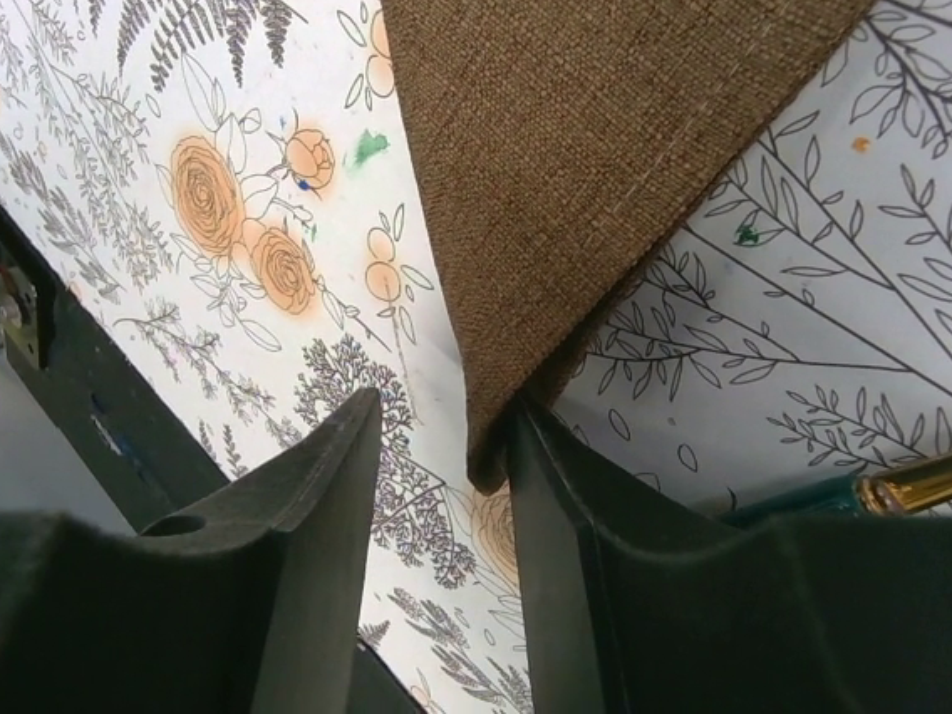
- How much space is there between your fingertips and the brown cloth napkin seen at [590, 59] in cm?
= 7.8
